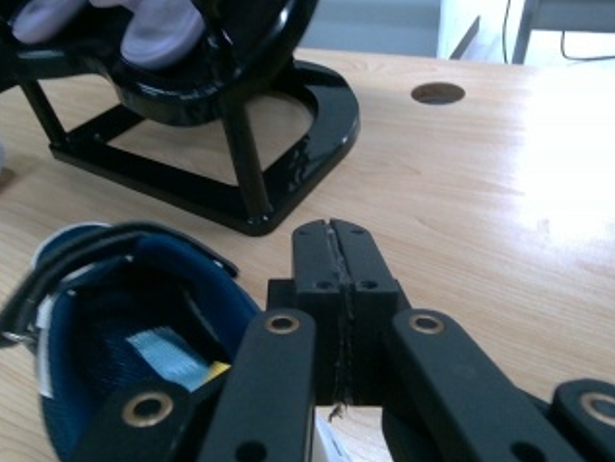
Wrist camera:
The estimated depth of the point at column 418, row 249 from the camera is 26.1cm.
In the real scene, the point at column 257, row 55 and the point at column 204, row 94 are separated by 3.4cm, point to point.
The camera is separated from the point at column 204, row 94 by 22.0cm.
The picture puts the point at column 567, row 129 at a depth of 33.9cm.
The camera depth at the point at column 257, row 55 is 21.9cm.
The picture puts the point at column 262, row 280 at a depth of 25.5cm.
Of the two, the point at column 548, row 231 and the point at column 12, row 243, the farther is the point at column 12, row 243.
